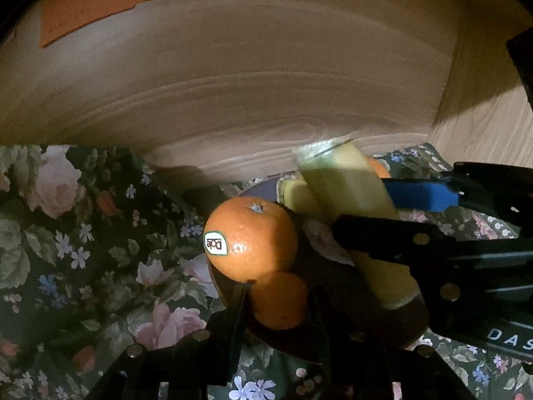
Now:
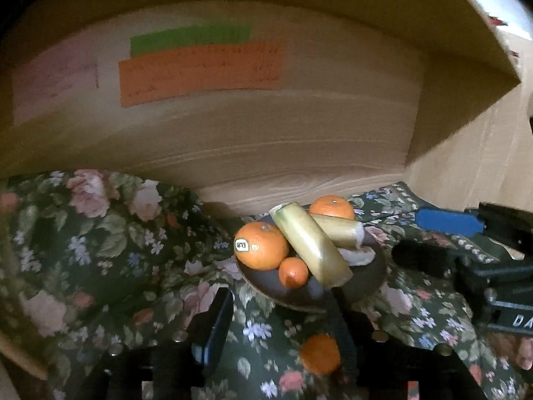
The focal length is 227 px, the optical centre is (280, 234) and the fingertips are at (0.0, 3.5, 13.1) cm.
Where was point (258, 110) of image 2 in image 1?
[246, 22]
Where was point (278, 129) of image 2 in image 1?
[276, 51]
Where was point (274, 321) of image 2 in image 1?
[278, 370]
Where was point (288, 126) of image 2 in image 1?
[292, 49]
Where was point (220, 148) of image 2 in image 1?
[187, 82]
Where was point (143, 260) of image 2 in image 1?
[61, 282]
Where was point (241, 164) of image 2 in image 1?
[219, 107]
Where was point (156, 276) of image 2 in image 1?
[91, 298]
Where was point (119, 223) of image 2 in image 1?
[11, 232]
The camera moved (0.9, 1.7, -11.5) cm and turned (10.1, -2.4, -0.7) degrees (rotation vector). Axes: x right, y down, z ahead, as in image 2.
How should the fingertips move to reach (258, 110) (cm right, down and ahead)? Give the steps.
Same point in image 1: (246, 22)
Lens distortion: too large to triangulate
Depth: about 26.9 cm
Right of the camera: about -2.9 cm
Down from the camera: about -16.5 cm
From the fingertips = (right, down, depth) - fingertips = (-2.9, -16.5, 26.9) - (0.0, 3.5, 13.1) = (-2.9, -20.0, 13.8) cm
Between the fingers? no
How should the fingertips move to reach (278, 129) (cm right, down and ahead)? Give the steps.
Same point in image 1: (276, 51)
Lens distortion: too large to triangulate
Depth: about 29.7 cm
Right of the camera: about -0.3 cm
Down from the camera: about -14.9 cm
From the fingertips = (right, down, depth) - fingertips = (-0.3, -14.9, 29.7) - (0.0, 3.5, 13.1) = (-0.3, -18.4, 16.6) cm
Between the fingers? no
